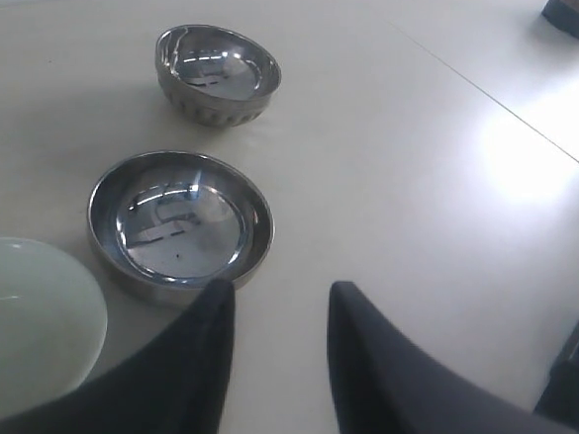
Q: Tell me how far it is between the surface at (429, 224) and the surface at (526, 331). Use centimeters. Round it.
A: 14 centimeters
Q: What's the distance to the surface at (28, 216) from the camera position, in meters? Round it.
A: Roughly 0.41 meters from the viewpoint.
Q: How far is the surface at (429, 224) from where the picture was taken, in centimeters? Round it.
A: 55 centimeters.
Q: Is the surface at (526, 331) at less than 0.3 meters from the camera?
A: Nope
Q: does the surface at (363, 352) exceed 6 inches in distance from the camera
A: Nope
